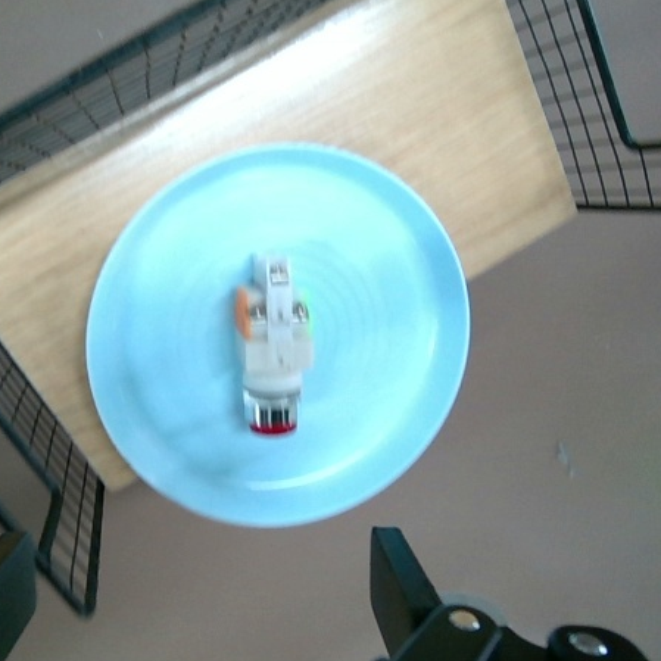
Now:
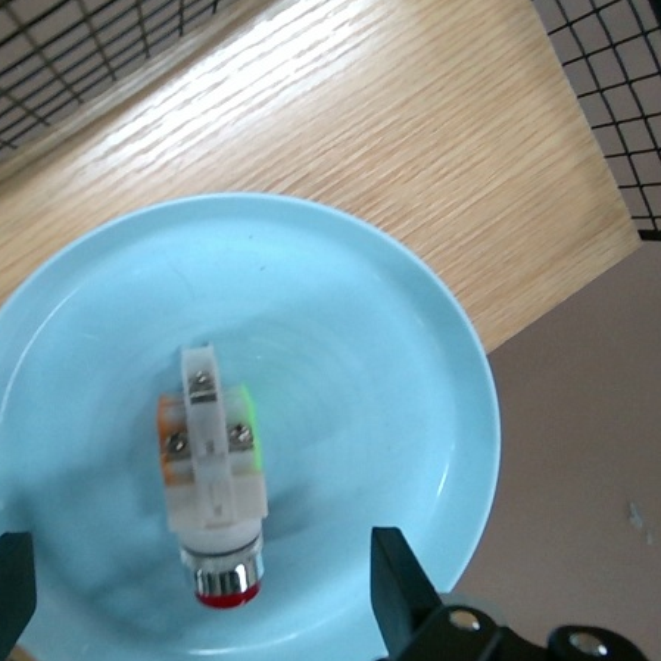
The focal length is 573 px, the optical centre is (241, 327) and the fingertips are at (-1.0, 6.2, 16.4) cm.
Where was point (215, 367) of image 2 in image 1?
[288, 263]
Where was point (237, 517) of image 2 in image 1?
[292, 368]
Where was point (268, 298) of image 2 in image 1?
[317, 225]
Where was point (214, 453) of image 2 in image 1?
[282, 320]
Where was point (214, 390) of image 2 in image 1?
[287, 278]
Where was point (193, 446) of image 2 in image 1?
[269, 314]
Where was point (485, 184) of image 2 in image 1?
[473, 159]
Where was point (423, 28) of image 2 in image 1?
[438, 42]
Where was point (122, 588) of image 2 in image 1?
[192, 431]
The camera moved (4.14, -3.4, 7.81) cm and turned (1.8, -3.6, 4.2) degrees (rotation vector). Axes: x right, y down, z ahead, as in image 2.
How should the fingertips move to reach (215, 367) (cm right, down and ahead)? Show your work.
In image 1: (288, 263)
Lens distortion: small
Corrected for the turn = (288, 263) rotated by (-1.8, 3.6, -4.2) degrees = (320, 276)
Parallax in x = 320 − 215 = 105 px
Pixels from centre = 320 − 241 = 79 px
Depth = (focal length × move right − pixels from centre × move ahead) ÷ parallax = (573 × 4.14 − 79 × 7.81) ÷ 105 = (2372.22 − 616.99) ÷ 105 = 1755.23 ÷ 105 = 16.7 cm
Right of the camera = (x − centre x) × depth ÷ focal length = (215 − 241) × 16.7 ÷ 573 = -0.8 cm
Down from the camera = (y − centre y) × depth ÷ focal length = (367 − 327) × 16.7 ÷ 573 = 1.2 cm
From the fingertips = (right, down, depth) − fingertips = (-0.8, 1.2, 16.7) − (-1.0, 6.2, 16.4) = (0.2, -5.0, 0.3) cm
Would closing now pinch that exact spot? no
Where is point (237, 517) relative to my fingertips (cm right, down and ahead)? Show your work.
In image 1: (292, 368)
Lens distortion: small
Corrected for the turn = (292, 368) rotated by (-1.8, 3.6, -4.2) degrees = (332, 381)
Parallax in y = 381 − 517 = -136 px
Pixels from centre = 381 − 327 = 54 px
Depth = (focal length × move down − pixels from centre × move ahead) ÷ parallax = (573 × (-3.4) − 54 × 7.81) ÷ (-136) = (-1948.2 − 421.74) ÷ (-136) = -2369.94 ÷ (-136) = 17.4 cm
Right of the camera = (x − centre x) × depth ÷ focal length = (237 − 241) × 17.4 ÷ 573 = -0.1 cm
Down from the camera = (y − centre y) × depth ÷ focal length = (517 − 327) × 17.4 ÷ 573 = 5.8 cm
From the fingertips = (right, down, depth) − fingertips = (-0.1, 5.8, 17.4) − (-1.0, 6.2, 16.4) = (0.9, -0.4, 1.0) cm
Would closing now pinch that exact spot? maybe
